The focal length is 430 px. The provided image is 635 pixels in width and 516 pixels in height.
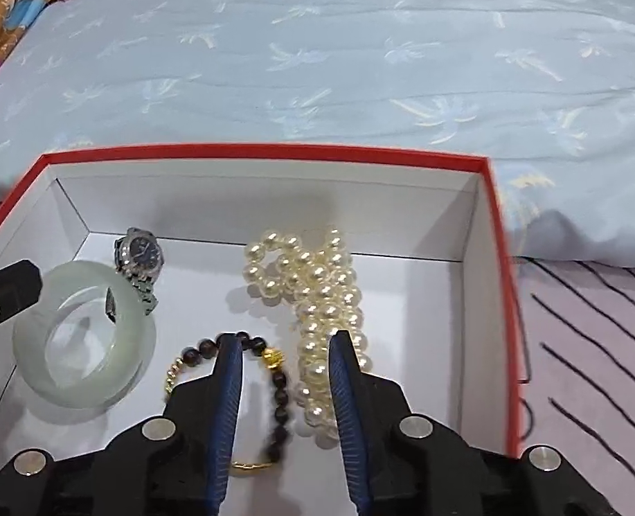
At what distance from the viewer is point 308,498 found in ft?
0.475

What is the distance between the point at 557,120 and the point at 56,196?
0.970ft

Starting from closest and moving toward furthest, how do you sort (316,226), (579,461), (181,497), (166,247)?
(181,497), (579,461), (316,226), (166,247)

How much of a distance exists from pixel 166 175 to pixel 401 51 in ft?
0.630

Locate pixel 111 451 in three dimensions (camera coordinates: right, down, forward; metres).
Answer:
(-0.038, 0.037, 0.068)

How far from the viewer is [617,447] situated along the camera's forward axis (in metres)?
0.137

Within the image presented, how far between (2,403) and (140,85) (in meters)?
0.238

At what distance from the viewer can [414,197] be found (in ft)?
0.590

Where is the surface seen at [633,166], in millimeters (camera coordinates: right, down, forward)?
(183, -50, 193)

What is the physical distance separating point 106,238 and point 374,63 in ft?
0.686

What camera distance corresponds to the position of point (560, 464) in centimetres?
6.6

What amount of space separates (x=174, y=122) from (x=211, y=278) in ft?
0.350

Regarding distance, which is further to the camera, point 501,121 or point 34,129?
point 34,129

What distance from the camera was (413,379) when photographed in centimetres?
17.2

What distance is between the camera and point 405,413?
0.087 metres

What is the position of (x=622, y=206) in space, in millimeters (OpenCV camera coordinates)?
(157, -25, 178)

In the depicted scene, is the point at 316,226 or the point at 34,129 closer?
the point at 316,226

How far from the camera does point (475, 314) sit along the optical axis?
0.164 metres

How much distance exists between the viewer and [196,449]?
0.075 metres

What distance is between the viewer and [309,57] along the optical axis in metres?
0.283

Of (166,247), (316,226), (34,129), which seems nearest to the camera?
(316,226)

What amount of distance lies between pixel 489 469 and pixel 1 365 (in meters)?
0.227

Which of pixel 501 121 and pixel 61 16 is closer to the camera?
pixel 501 121
